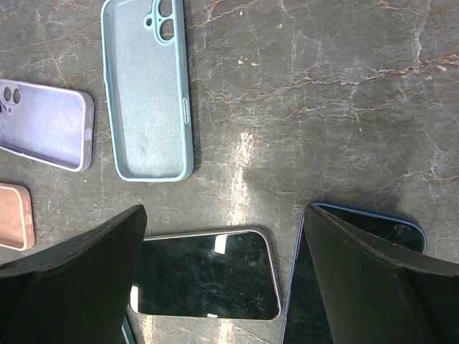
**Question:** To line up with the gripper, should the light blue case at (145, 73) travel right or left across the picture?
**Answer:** right

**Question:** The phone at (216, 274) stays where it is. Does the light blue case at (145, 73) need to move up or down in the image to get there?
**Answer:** down

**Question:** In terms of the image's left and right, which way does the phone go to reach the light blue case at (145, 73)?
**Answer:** left

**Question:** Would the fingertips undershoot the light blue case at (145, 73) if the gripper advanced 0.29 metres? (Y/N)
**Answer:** N

